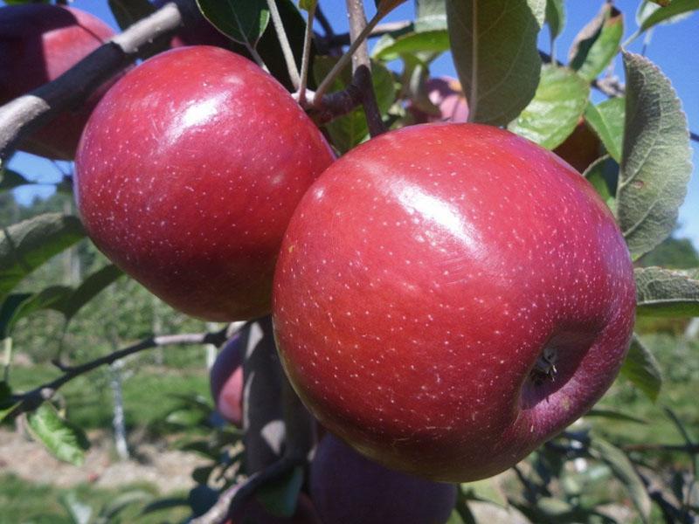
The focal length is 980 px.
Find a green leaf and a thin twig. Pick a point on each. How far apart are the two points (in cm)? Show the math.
Green leaf: at (652, 156), depth ≈ 25.3 cm
Thin twig: at (81, 369), depth ≈ 34.2 cm
Offset across the image ≈ 18.3 cm
Depth offset = 34.2 - 25.3 = 8.9 cm
Total distance = √(offset across the image² + depth offset²) = √(18.3² + 8.9²) = 20.3 cm
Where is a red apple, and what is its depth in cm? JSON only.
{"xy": [451, 299], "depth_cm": 20.1}
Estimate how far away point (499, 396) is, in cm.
20.4
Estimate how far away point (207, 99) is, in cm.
22.1
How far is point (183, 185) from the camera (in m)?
0.218
